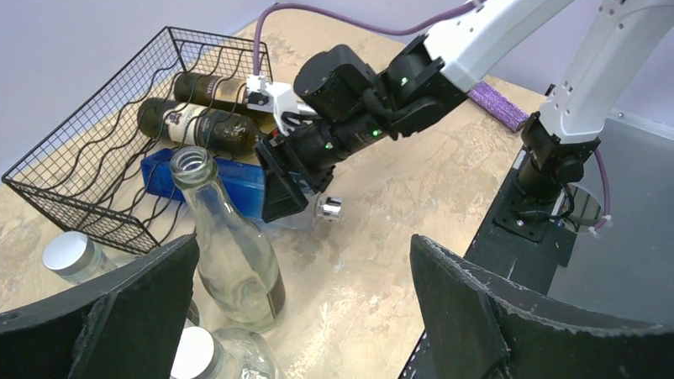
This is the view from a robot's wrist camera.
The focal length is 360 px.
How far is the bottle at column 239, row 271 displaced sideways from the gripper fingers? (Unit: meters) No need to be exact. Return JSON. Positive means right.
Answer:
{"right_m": -0.07}
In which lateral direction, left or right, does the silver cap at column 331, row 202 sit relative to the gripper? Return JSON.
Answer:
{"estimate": "right"}
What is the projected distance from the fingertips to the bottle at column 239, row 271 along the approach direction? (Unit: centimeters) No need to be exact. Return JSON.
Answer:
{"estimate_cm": 8}
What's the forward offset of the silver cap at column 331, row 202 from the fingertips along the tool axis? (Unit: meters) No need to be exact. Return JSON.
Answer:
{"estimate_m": 0.22}
